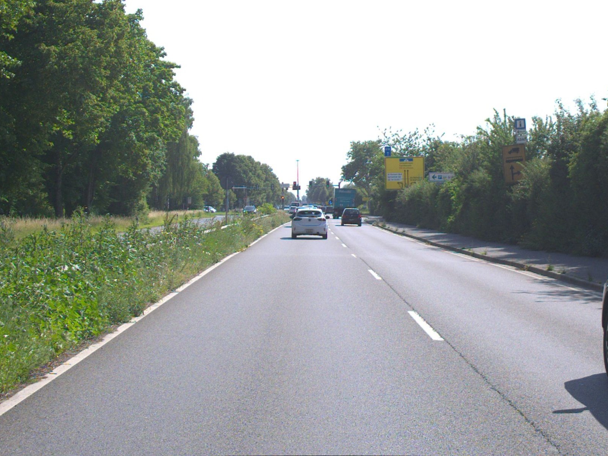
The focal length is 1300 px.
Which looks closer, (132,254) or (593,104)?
(132,254)

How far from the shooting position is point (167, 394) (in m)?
10.4

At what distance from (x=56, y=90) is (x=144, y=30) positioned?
307 inches

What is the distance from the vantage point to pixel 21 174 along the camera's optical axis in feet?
195

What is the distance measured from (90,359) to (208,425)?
392 centimetres

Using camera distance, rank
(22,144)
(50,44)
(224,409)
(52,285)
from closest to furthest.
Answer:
1. (224,409)
2. (52,285)
3. (22,144)
4. (50,44)

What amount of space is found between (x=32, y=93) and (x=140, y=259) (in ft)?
143

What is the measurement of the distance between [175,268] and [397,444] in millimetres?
14935

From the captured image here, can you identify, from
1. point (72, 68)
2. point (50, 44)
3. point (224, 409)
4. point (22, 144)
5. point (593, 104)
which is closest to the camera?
point (224, 409)

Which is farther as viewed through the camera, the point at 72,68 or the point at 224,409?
the point at 72,68

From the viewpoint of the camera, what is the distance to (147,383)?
10955 millimetres

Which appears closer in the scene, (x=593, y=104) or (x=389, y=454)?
(x=389, y=454)

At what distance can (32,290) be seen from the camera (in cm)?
1264

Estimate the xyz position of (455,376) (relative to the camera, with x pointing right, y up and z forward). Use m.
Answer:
(1.36, -1.31, 11.61)

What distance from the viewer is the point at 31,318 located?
12.1 metres

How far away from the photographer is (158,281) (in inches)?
796

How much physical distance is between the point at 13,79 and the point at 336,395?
156 feet

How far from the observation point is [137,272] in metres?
18.5

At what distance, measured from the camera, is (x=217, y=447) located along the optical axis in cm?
815

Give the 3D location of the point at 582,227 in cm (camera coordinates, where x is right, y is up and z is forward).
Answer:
(860, 1, 4014)

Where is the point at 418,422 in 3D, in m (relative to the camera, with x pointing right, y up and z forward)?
(0.81, -1.36, 9.19)

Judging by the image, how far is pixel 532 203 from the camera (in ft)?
161

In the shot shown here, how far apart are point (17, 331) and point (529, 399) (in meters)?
4.46
